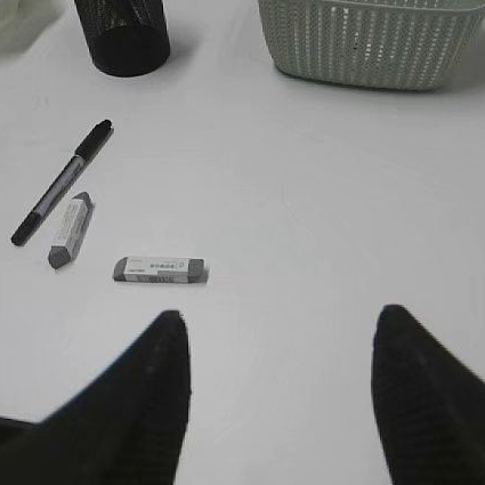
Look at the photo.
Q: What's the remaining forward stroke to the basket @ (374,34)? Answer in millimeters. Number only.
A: 379
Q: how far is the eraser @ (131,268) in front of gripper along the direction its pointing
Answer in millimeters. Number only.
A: 245
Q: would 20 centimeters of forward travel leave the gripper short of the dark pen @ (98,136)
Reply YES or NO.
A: YES
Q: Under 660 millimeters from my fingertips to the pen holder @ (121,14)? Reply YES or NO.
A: YES
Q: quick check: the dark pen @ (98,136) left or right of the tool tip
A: left
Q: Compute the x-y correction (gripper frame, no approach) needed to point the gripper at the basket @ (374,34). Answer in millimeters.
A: right by 80; up by 33
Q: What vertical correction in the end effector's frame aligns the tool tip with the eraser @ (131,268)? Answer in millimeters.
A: down by 107
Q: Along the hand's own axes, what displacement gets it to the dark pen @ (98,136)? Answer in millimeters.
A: left by 146; down by 43; forward by 359
